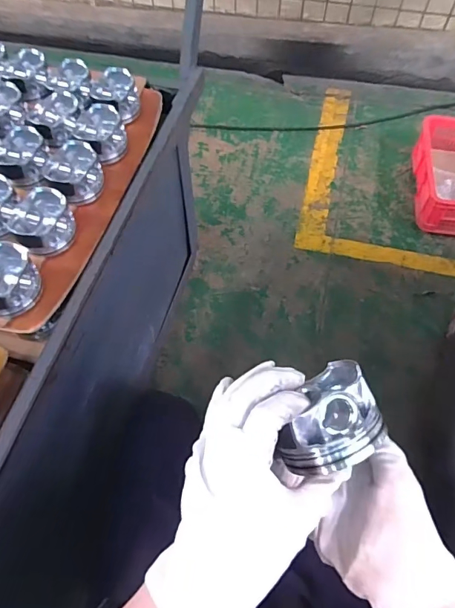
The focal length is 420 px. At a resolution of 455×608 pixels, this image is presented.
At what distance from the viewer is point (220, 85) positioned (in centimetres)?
178.4

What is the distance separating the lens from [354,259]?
1.372 metres

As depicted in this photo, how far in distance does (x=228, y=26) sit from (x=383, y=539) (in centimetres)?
217.9

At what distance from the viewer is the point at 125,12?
1928mm

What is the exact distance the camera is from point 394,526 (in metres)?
0.298

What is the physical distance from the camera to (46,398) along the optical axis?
1.644 ft

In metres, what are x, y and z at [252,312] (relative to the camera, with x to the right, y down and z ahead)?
(0.078, 0.026, 1.288)

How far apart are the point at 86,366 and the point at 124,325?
136mm

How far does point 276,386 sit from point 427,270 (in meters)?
1.241

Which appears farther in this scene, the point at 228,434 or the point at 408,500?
the point at 408,500

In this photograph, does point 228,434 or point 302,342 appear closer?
point 228,434

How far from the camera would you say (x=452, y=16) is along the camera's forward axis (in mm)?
1693

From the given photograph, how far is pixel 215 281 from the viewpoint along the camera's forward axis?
4.364 feet

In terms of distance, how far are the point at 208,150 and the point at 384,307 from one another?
0.890 metres

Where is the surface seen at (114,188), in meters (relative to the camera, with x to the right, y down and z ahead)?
(-0.177, -0.181, 0.645)

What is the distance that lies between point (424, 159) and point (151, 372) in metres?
1.136

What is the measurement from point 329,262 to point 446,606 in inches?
45.03

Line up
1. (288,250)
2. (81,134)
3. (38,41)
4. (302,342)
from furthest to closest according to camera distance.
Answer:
(38,41) > (288,250) > (302,342) > (81,134)

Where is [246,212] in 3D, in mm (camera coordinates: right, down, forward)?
(68, -325, 1476)

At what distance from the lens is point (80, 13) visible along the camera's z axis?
200.7cm

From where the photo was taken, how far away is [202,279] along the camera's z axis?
4.322ft

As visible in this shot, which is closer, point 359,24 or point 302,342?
point 302,342

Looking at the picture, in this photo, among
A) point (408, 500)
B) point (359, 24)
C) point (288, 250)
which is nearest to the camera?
point (408, 500)
